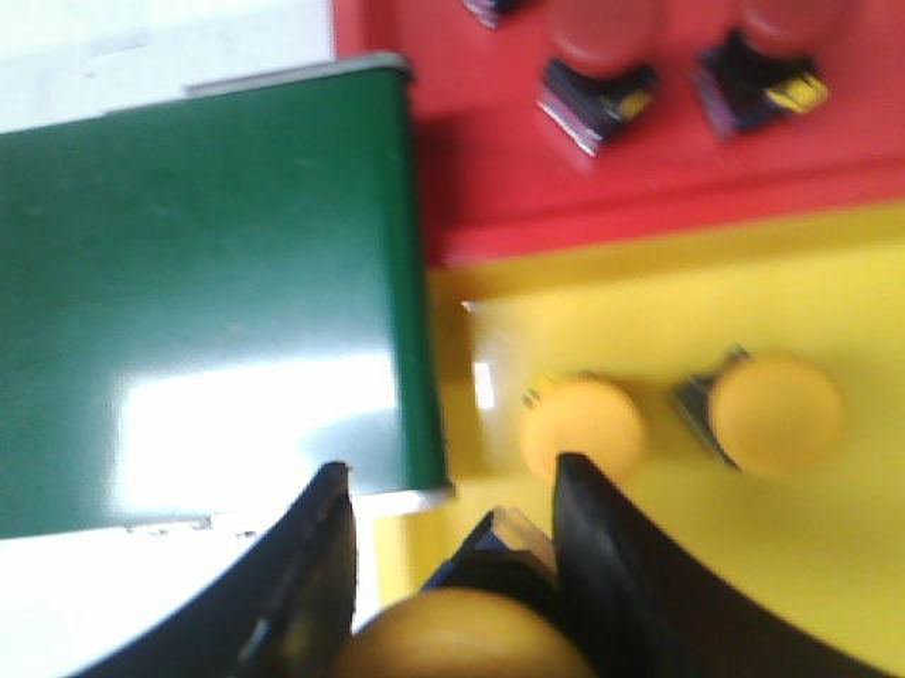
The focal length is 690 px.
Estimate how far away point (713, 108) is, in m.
0.275
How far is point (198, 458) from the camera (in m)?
0.238
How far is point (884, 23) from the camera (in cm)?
28.1
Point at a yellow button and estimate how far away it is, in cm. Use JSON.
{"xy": [778, 408], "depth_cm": 20.7}
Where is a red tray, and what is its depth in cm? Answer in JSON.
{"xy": [511, 189], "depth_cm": 29.9}
